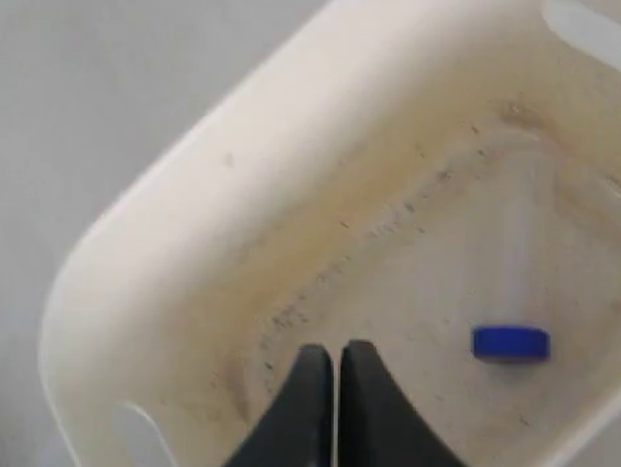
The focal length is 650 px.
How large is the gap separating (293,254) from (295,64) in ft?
0.378

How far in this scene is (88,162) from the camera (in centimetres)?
48.0

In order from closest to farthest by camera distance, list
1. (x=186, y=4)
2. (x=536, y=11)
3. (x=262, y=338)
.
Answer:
(x=536, y=11), (x=262, y=338), (x=186, y=4)

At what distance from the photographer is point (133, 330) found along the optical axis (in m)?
0.292

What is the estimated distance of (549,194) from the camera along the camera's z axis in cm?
34.3

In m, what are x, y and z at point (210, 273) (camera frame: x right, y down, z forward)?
(-0.048, 0.019, 0.319)

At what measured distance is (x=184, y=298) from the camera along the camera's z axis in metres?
0.314

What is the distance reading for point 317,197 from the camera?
13.14 inches

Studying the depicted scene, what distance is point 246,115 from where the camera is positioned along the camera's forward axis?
0.273 m

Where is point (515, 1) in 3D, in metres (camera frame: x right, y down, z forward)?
(0.088, -0.100, 0.279)

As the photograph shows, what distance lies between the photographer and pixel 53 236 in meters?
0.466

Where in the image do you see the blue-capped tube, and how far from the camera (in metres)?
[509,342], 0.311 metres

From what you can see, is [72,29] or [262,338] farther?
[72,29]

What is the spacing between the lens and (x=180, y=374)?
0.320 meters

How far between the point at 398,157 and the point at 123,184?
20.7cm

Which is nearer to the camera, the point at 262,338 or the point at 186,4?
the point at 262,338

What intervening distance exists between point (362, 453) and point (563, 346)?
262mm

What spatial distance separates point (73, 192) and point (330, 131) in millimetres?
244
